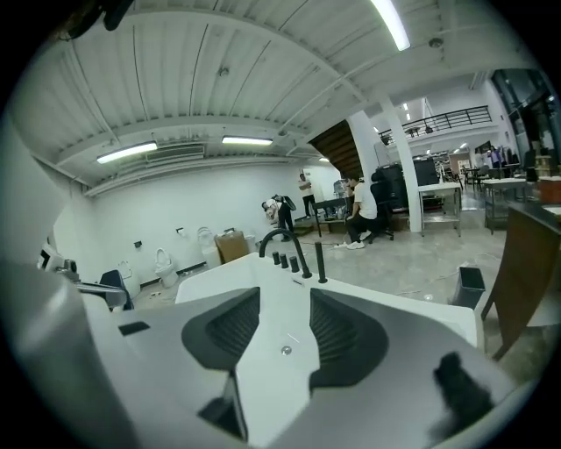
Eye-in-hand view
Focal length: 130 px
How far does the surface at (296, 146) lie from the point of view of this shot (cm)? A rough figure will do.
367 cm
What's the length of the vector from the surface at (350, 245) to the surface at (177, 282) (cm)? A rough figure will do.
363 cm
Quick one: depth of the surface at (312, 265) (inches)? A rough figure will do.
79 in
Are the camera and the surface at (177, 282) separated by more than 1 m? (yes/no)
Yes
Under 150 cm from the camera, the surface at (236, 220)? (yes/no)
No
